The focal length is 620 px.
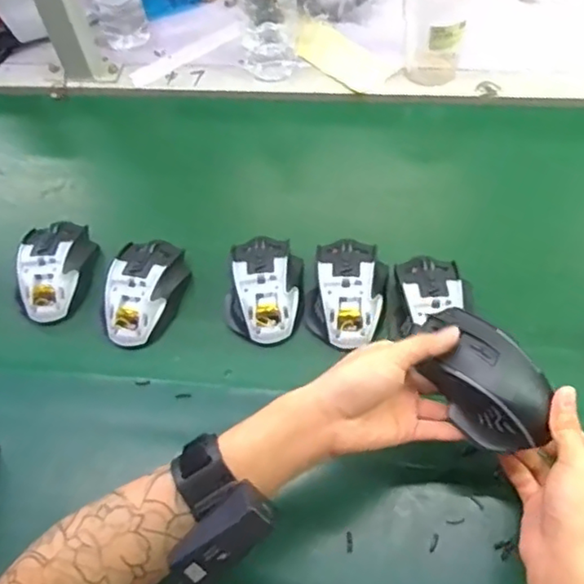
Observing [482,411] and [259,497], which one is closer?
[259,497]

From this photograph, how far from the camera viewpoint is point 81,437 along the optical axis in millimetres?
534

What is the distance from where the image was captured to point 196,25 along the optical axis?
2.871 ft

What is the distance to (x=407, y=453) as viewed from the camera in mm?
490

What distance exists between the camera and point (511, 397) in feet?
1.423

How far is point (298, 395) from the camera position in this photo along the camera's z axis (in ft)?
1.324

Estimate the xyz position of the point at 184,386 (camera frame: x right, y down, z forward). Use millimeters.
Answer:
(-97, 85, 555)

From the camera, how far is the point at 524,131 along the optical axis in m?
0.708

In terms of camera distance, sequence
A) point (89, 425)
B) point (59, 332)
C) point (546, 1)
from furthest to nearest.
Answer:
1. point (546, 1)
2. point (59, 332)
3. point (89, 425)

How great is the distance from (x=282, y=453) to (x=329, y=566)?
121 mm

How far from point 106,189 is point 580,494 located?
58.7 cm

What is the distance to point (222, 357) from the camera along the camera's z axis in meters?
0.571

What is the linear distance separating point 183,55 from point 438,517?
66.5 centimetres

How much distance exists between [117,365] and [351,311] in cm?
22.0

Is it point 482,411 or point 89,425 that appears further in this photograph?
point 89,425

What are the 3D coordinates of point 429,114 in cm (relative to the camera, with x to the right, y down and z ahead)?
(16.1, -20.7, 73.7)

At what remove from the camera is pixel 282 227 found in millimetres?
705

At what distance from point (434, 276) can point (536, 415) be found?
17.6 centimetres

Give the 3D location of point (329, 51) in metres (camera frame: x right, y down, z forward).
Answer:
(0.048, -0.303, 0.798)

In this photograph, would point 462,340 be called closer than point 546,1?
Yes

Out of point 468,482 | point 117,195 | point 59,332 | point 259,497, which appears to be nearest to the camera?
point 259,497

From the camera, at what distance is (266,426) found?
1.316 feet
